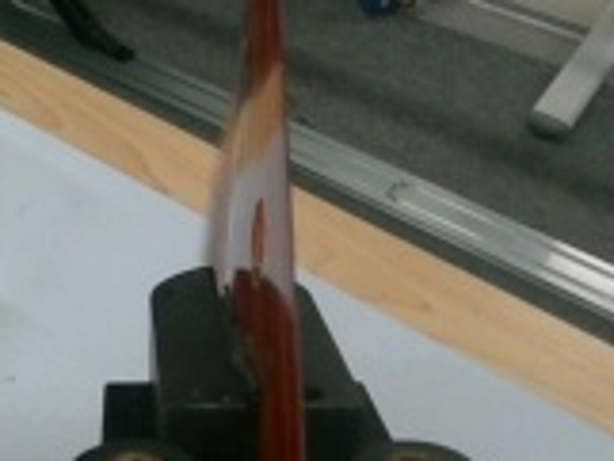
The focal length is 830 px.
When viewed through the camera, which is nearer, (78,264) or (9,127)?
(78,264)

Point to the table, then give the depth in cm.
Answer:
(51, 405), 34.9 cm

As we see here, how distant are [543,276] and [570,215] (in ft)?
0.443

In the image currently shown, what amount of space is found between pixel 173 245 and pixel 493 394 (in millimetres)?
165

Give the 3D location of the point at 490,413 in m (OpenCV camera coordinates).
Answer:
(0.077, 0.080, 0.375)

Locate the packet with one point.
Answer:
[257, 177]

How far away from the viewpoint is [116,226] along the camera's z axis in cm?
41.9

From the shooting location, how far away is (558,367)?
419mm

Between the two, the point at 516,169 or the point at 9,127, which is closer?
the point at 9,127

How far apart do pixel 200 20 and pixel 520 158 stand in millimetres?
636

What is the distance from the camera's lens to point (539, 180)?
140.5 centimetres

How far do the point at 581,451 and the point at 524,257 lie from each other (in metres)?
0.949

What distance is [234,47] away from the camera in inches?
61.47

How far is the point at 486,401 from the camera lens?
14.91 inches

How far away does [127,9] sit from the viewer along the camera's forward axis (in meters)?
1.609

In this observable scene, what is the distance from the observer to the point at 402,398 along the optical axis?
37.5 centimetres

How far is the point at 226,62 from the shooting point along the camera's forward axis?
152.7 cm

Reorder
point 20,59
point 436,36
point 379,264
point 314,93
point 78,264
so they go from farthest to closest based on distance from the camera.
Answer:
1. point 436,36
2. point 314,93
3. point 20,59
4. point 379,264
5. point 78,264

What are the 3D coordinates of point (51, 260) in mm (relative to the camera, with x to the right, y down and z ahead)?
(-127, 15, 400)
